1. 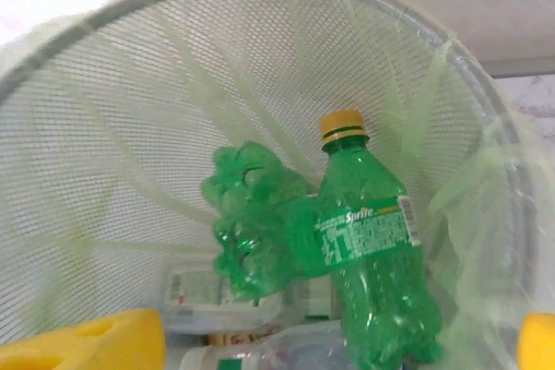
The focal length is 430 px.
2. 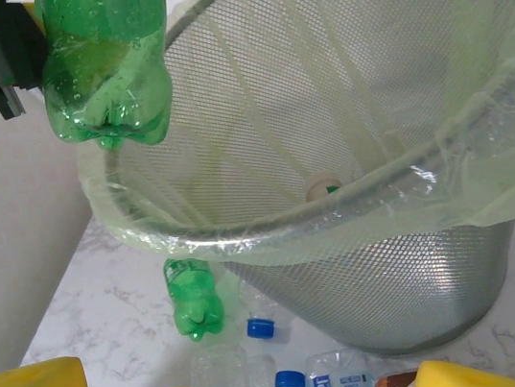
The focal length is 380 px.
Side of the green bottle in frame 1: right.
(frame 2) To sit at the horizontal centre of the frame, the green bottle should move right.
